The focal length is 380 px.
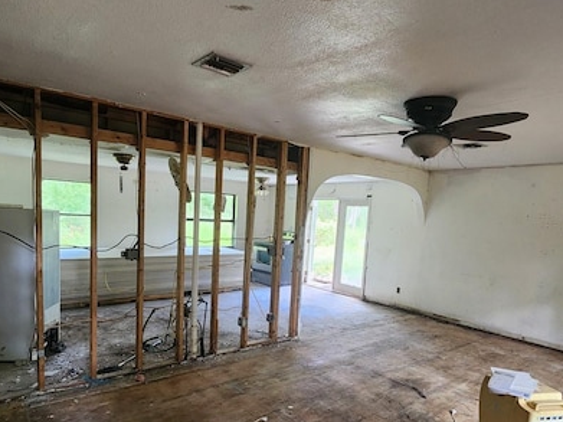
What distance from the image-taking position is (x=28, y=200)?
604 centimetres

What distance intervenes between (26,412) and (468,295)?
603 centimetres

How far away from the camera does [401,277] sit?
697 cm

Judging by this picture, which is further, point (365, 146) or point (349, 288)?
point (349, 288)

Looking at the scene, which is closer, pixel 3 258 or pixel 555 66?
pixel 555 66

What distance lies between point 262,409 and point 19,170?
5556 mm

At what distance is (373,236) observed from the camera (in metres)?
7.50

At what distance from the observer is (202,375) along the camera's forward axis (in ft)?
11.8

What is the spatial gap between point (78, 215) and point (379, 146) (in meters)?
4.97

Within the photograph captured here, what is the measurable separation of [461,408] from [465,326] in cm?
309

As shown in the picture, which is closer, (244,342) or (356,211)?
(244,342)

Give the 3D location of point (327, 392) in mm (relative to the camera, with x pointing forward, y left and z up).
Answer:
(3416, -424, -1719)

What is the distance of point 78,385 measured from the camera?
3.16 meters

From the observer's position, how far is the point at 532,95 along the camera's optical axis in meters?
2.76

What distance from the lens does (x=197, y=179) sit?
3.75m

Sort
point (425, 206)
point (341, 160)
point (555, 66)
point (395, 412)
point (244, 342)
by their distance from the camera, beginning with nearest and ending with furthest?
point (555, 66) < point (395, 412) < point (244, 342) < point (341, 160) < point (425, 206)

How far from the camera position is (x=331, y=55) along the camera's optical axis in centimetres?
225

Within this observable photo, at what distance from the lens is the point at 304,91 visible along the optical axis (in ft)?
9.36

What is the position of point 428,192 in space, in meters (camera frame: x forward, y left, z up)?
(6.76, -2.51, 0.28)

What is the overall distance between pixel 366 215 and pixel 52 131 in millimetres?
5841

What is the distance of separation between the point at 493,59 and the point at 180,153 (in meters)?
2.69

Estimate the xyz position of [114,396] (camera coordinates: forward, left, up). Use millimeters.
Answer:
(3049, 1460, -1623)

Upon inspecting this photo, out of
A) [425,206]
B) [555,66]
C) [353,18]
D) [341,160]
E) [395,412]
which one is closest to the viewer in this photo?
[353,18]
